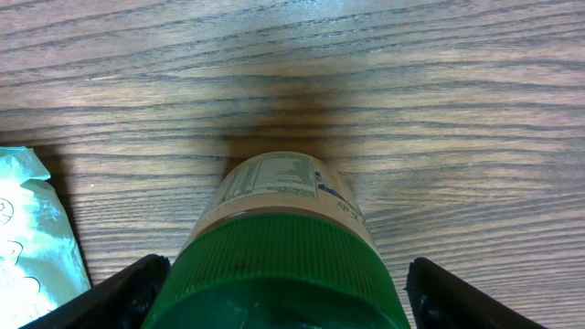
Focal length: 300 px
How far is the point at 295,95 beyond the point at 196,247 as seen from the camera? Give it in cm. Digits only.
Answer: 5.2
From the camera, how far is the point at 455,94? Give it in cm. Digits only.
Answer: 12.6
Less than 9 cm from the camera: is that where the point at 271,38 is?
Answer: No.
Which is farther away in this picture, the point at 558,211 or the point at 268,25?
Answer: point at 558,211
